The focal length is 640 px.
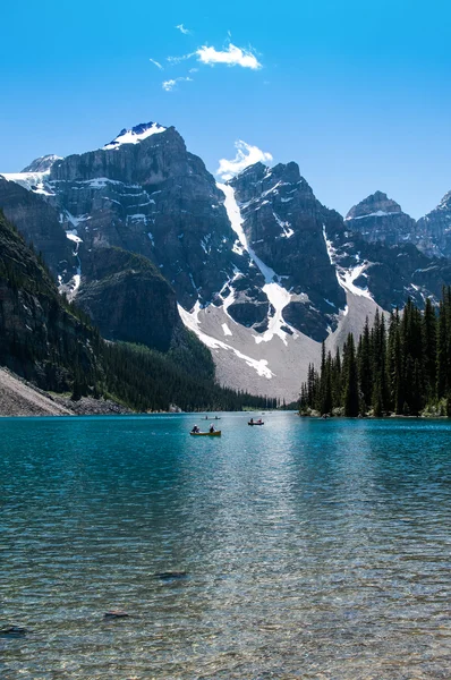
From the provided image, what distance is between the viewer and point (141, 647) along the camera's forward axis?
14.8 m

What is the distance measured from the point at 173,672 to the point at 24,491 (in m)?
28.9

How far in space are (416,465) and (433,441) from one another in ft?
79.4

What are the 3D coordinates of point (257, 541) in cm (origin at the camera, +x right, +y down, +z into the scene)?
(130, 807, 2562)

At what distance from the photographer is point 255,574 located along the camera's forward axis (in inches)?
825

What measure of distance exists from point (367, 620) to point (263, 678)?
4295mm

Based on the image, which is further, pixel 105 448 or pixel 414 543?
pixel 105 448

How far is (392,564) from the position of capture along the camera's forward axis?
2156 cm

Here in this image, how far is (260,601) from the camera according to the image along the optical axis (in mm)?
18156

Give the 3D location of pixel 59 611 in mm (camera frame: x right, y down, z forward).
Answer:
(-4547, 7434, 17484)

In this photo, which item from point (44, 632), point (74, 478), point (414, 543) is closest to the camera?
point (44, 632)

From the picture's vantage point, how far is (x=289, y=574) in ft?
68.3

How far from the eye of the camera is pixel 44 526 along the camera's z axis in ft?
94.5

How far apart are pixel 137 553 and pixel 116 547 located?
1302mm

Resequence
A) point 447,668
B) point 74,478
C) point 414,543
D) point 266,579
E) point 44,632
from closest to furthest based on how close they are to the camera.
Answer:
point 447,668, point 44,632, point 266,579, point 414,543, point 74,478

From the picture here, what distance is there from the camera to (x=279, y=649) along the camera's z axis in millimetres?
14578

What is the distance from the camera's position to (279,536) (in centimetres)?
2639

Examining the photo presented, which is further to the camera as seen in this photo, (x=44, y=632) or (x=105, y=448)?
(x=105, y=448)

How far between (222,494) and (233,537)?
40.4 feet

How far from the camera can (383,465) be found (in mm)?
52906

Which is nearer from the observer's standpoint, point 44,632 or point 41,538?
point 44,632

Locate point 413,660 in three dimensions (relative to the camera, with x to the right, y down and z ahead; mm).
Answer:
(4074, 6954, 13867)

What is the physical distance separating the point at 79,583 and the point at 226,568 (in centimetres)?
489
